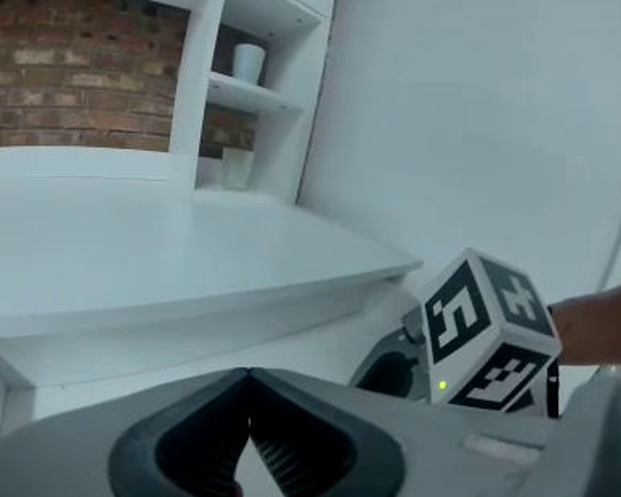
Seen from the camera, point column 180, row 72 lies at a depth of 0.494 m.
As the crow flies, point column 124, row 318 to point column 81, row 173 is 0.612 m.
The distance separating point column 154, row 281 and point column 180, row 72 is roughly 0.634 m.
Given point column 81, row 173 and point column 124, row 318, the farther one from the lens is point column 81, row 173.
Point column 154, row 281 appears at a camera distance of 0.156 m.
